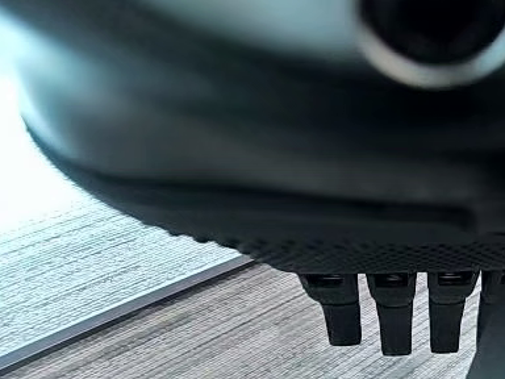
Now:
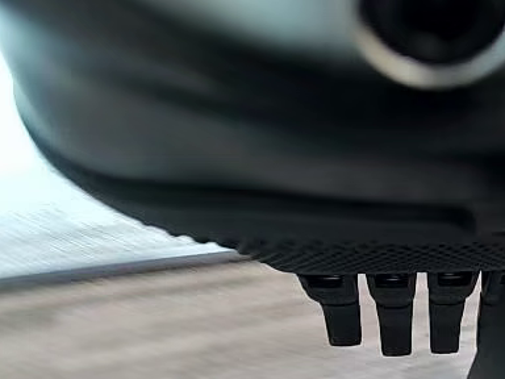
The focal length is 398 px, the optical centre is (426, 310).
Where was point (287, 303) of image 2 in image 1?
[268, 323]
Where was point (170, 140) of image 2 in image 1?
on the gripper
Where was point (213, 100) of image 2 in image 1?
on the gripper
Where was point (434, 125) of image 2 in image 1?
on the gripper
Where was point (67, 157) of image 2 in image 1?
on the gripper
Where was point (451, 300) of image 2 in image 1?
on the gripper
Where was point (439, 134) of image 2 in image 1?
on the gripper
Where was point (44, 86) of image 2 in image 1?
on the gripper
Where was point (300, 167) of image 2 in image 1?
on the gripper
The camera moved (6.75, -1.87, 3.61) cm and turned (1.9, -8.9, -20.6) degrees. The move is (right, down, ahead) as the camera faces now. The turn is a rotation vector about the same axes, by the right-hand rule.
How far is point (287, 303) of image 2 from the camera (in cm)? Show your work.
Same point in image 1: (268, 323)
Lens distortion: small
Corrected for the turn = (268, 323) rotated by (-1.9, 8.9, 20.6) degrees = (338, 292)
Disparity in x = 338 − 287 = 51 px
Pixels from centre = 338 − 426 = -88 px
Depth = (focal length × move right − pixels from centre × move ahead) ÷ disparity = (398 × 6.75 − (-88) × 3.61) ÷ 51 = (2686.5 − (-317.68)) ÷ 51 = 3004.18 ÷ 51 = 58.9 cm
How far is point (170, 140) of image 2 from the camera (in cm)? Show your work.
Same point in image 1: it moves with the camera, so can't triangulate
Depth by eye ≈ 5.0 cm
